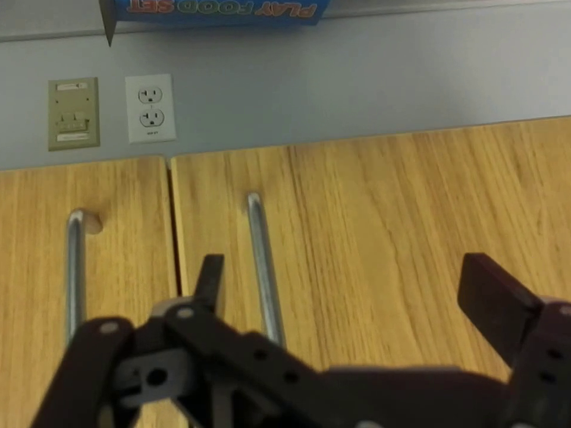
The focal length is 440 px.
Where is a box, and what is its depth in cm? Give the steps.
Location: (218, 18)
Edge pixels: (103, 22), (317, 22)
Size in the image = 317 - 103 = 214 px
Physical size ~ 30.0 cm
Depth = focal length * physical size / size in the image = 440 * 30.0 / 214 = 61.7 cm
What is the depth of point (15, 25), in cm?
66.7
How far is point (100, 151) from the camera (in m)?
0.62
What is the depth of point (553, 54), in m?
0.72
